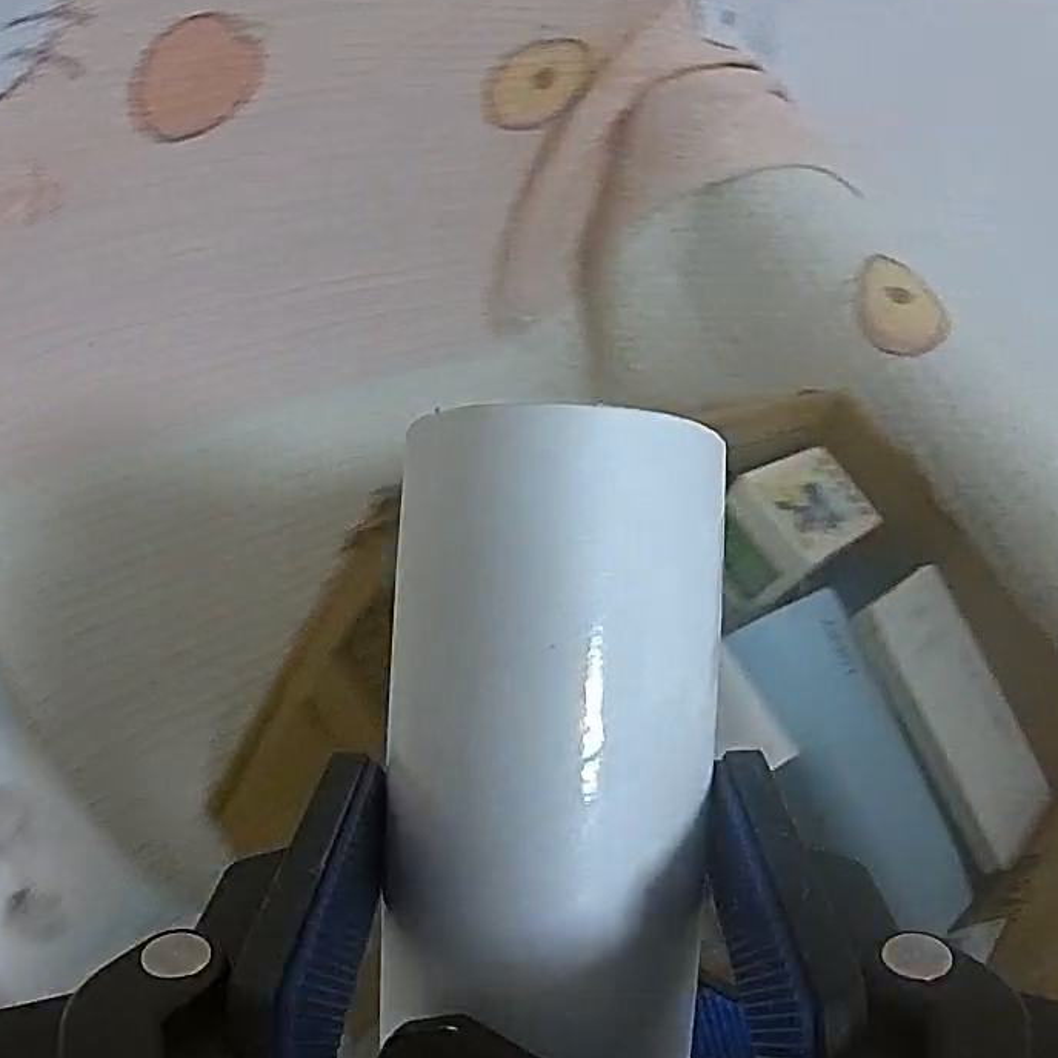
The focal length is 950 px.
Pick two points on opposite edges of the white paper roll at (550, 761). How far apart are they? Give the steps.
True size ≈ 3.9 cm
Edges: (388, 752), (710, 770)
Size in pixels = √((710 − 388)² + (770 − 752)²) = 323 px
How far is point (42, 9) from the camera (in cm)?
30.7
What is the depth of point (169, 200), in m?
0.40
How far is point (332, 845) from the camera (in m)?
0.10
